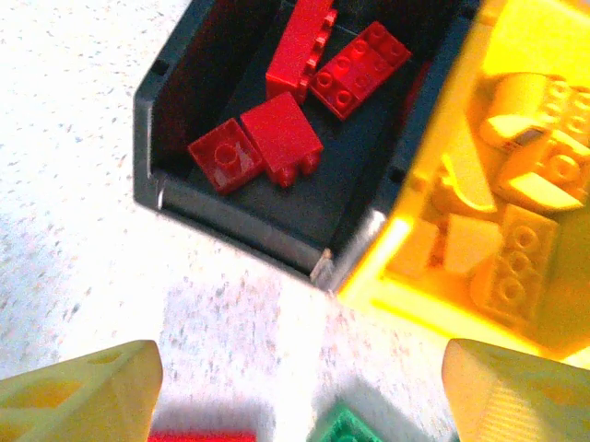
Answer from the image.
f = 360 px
Q1. How much does the wrist need to advance for the fingertips to be even with the green brick? Report lengths in cm. Format: JSON
A1. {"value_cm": 5.8}

Q2. In which lateral direction, left or right, does the green brick sit relative to the gripper? Format: JSON
A2. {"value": "right"}

